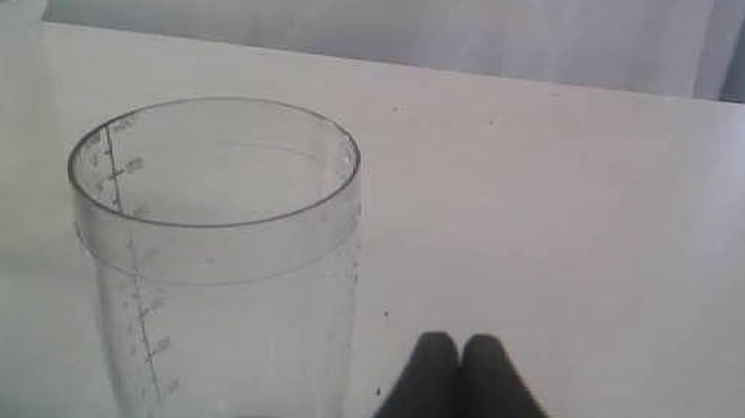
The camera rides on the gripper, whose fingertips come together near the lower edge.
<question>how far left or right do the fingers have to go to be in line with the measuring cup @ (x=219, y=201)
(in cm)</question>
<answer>8.5 to the left</answer>
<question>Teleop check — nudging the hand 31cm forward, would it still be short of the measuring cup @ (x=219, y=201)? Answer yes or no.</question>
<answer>no</answer>
